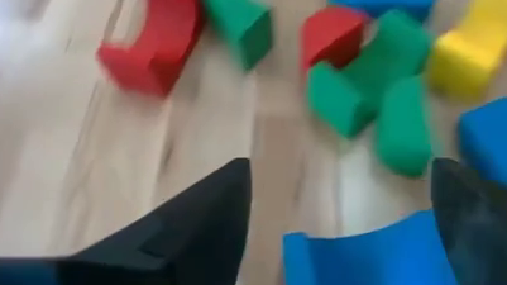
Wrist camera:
**Question:** How much left-right adjustment before the fingers are lined up with the blue block at (368, 264)? I need it in inches.
**Answer:** right by 0.5 in

**Question:** What's the z-distance of the blue block at (368, 264) from the camera? I need it in inches.
**Answer:** 6.5 in

**Question:** Determine the vertical component, in the gripper camera image, of the red arch block at (154, 36)'s offset from the gripper's pointing line. I need it in inches.
**Answer:** up by 0.6 in

**Question:** If you want to line up with the yellow block at (482, 36), is it a left or a right move?
**Answer:** right

**Question:** how far is the yellow block at (482, 36) in front of gripper along the direction its pointing
I need it in inches.
**Answer:** 4.7 in

**Question:** Looking at the gripper, is the red arch block at (154, 36) off to its left or its right?
**Answer:** left

